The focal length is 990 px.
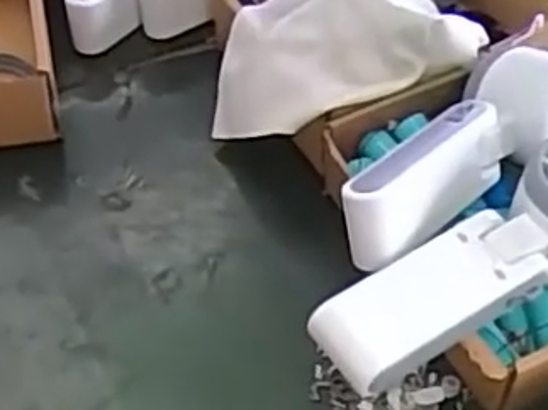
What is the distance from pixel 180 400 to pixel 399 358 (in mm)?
112

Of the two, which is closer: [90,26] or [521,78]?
[521,78]

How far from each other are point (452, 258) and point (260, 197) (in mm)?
147

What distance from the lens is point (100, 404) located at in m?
0.453

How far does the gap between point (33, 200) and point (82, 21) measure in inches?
4.53

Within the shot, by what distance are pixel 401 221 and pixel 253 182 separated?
141mm

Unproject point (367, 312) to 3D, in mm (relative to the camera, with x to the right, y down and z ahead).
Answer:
(39, 45, 412)

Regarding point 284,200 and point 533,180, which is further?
point 284,200

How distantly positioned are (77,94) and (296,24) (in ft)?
0.450

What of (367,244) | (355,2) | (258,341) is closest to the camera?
(367,244)

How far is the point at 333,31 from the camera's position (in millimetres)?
538

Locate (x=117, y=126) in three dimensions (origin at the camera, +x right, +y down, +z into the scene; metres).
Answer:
(-0.090, -0.046, 0.571)

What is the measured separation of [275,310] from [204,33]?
0.205 meters

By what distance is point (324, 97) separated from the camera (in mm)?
510

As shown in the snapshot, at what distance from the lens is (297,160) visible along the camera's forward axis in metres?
0.560

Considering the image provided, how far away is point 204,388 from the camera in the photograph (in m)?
0.461

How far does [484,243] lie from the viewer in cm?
44.1

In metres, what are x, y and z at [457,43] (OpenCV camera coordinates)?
(0.095, -0.084, 0.511)

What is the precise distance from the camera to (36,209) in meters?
0.531

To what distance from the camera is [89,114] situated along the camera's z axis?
57.4 cm

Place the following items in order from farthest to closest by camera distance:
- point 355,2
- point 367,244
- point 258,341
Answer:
point 355,2
point 258,341
point 367,244

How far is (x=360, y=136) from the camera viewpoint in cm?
51.9
